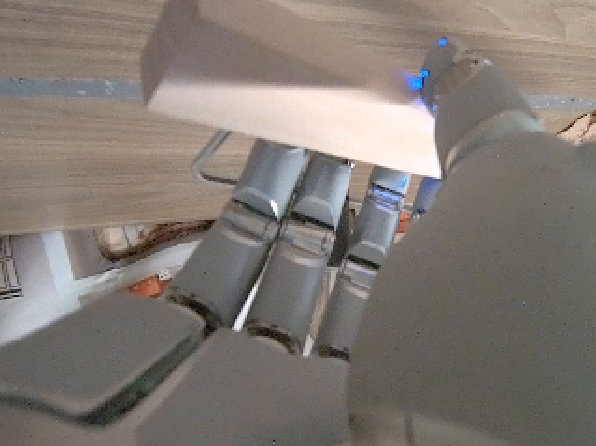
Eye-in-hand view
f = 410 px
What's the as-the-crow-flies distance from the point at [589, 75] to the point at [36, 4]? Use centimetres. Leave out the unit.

41

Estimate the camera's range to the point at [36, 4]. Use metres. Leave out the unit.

0.23

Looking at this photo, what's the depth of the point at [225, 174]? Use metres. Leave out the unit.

0.43

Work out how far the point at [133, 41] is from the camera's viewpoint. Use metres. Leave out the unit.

0.26

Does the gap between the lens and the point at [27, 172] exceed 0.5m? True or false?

false

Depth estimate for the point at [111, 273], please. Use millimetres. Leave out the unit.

532

